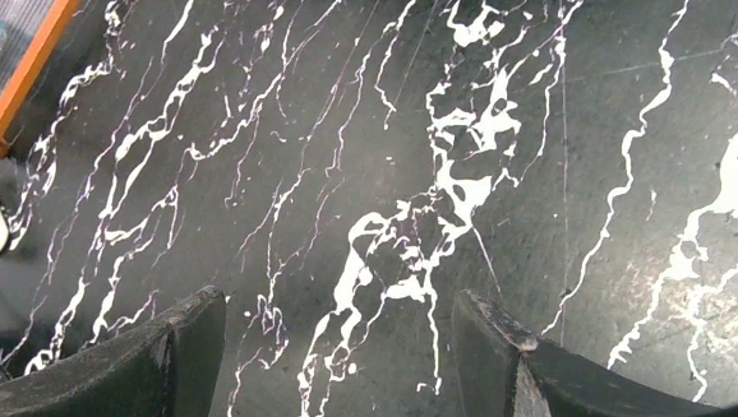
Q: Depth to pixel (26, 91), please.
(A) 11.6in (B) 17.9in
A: B
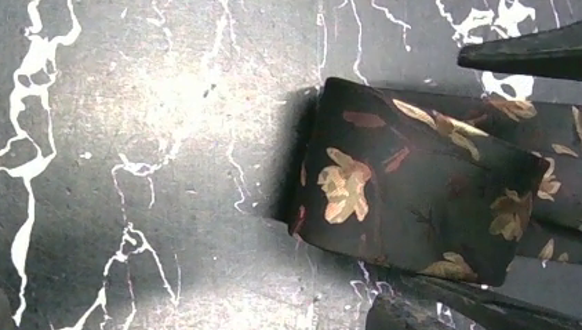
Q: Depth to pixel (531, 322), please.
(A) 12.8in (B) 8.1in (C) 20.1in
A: B
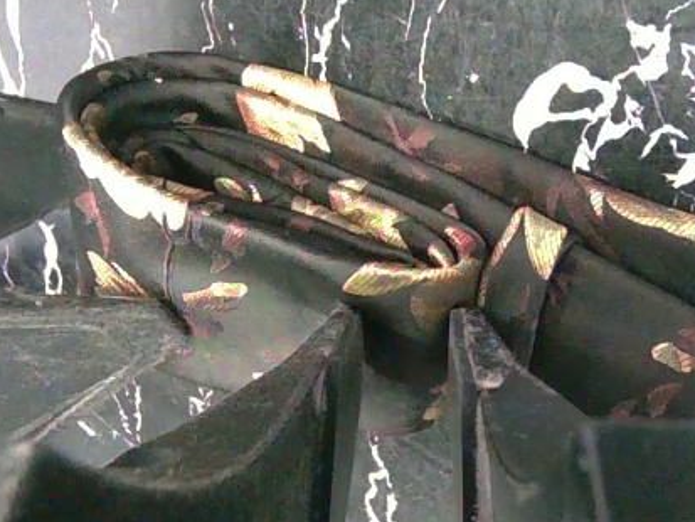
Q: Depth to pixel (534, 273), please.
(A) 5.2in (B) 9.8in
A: A
